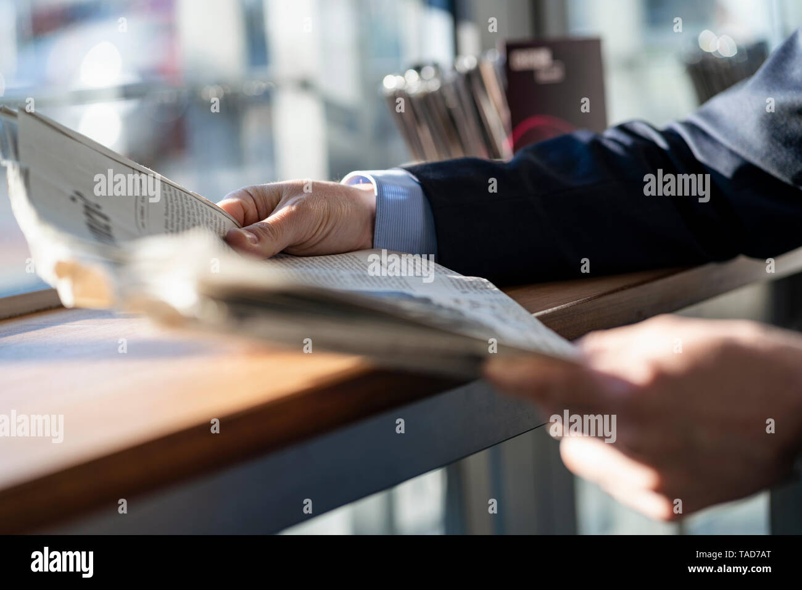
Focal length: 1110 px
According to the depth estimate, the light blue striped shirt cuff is 34.9 inches from the camera.
